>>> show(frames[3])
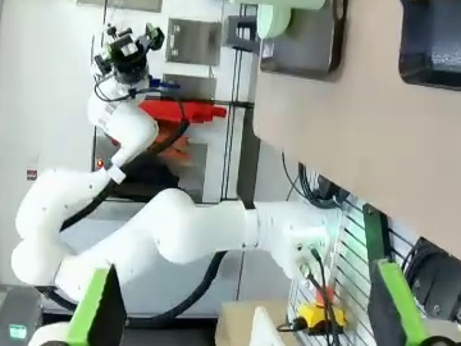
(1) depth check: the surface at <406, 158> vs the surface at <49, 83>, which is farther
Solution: the surface at <49, 83>
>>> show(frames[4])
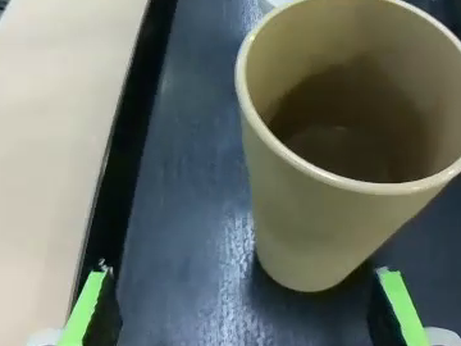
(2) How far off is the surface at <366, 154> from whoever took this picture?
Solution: about 9.1 in
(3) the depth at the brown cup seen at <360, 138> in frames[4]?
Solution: about 9.1 in
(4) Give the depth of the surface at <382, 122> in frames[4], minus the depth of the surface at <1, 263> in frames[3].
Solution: -149.7 in
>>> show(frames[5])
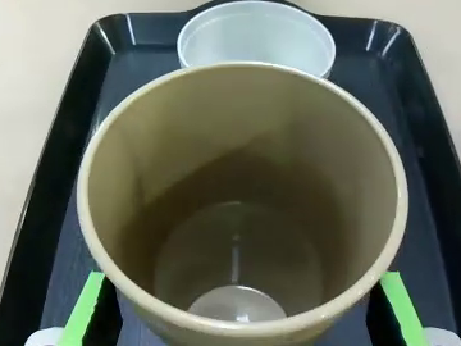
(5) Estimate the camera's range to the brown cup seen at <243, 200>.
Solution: about 6.9 in
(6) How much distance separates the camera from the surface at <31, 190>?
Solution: about 10.9 in
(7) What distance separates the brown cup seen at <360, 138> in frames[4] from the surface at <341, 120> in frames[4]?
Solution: about 0.5 in
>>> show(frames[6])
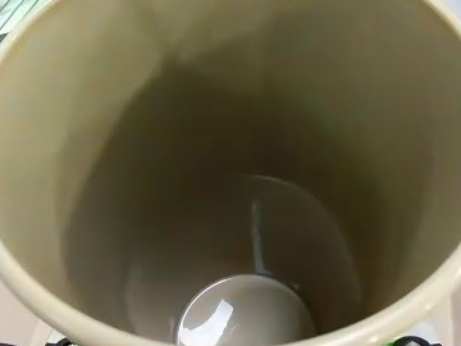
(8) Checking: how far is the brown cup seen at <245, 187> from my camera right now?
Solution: about 6.6 in
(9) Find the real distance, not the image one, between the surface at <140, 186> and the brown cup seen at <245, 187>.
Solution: about 1.6 in
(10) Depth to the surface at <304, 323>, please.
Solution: about 6.8 in
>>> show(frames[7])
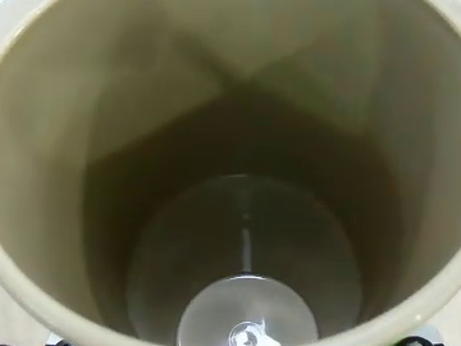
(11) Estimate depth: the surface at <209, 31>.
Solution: about 4.6 in
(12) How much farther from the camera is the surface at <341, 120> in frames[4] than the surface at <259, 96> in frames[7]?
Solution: 3.9 in
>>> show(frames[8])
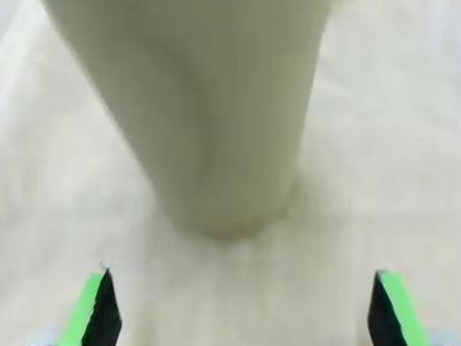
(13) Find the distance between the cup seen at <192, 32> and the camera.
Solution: about 3.6 in
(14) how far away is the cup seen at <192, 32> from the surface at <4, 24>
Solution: about 11.9 in
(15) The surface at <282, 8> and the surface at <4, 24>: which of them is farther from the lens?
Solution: the surface at <4, 24>
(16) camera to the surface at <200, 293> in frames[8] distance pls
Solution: about 7.7 in
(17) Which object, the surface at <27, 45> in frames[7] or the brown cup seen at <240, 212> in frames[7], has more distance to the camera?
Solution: the brown cup seen at <240, 212> in frames[7]
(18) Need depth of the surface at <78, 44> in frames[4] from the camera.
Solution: about 15.1 in
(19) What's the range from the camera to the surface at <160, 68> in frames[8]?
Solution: about 4.1 in
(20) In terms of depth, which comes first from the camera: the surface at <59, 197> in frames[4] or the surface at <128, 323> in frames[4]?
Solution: the surface at <128, 323> in frames[4]
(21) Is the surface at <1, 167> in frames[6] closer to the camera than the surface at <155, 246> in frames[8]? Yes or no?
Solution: yes
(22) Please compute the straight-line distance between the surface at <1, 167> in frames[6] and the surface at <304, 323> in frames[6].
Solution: about 5.0 in
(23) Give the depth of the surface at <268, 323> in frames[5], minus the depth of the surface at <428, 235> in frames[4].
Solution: -7.8 in
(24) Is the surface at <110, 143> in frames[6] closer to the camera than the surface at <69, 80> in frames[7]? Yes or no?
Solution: no
